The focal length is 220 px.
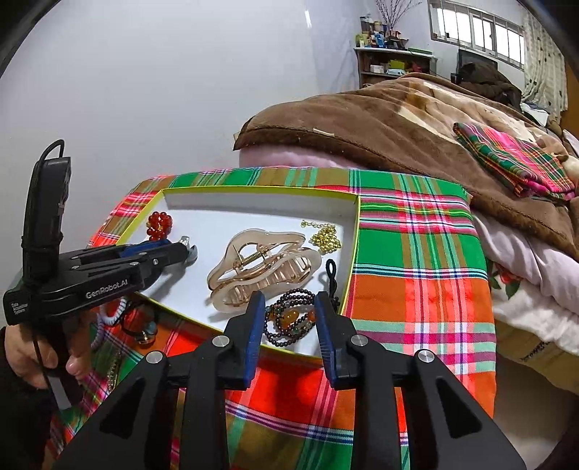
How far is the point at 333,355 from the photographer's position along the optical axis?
0.246ft

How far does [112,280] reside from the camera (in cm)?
10.7

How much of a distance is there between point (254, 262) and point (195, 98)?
3.226 feet

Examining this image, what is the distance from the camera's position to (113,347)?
166 millimetres

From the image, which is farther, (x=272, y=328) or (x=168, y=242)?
(x=168, y=242)

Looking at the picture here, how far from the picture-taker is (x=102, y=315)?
0.615 feet

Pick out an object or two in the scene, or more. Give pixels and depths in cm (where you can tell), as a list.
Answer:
- plaid cloth (416, 289): 15.9 cm
- coiled hair tie (112, 318)
- dark beaded bracelet (293, 318)
- gold chain (326, 237)

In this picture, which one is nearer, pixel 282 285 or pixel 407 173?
pixel 282 285

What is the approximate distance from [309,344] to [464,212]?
0.221 m

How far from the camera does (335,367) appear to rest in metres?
0.069

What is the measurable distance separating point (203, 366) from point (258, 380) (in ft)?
0.307

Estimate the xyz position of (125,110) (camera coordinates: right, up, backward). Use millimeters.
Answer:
(-625, 510, -572)

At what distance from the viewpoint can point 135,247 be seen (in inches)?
7.12

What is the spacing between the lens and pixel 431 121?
431 millimetres

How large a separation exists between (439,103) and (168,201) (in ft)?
2.583

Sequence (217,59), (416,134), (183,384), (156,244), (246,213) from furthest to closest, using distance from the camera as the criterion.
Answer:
(217,59)
(416,134)
(246,213)
(156,244)
(183,384)

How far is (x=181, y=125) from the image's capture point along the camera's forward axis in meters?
0.801

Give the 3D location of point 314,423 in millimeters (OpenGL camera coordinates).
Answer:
(17, -119, -109)
